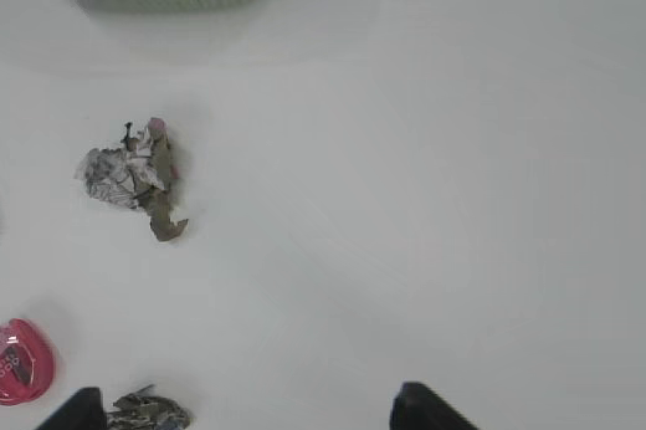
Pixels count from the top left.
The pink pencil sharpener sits 22.5 cm from the gripper's fingertips.
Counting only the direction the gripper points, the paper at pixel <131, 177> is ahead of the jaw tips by 21.5 cm.
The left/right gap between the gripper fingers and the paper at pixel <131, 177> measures 5.6 cm left.
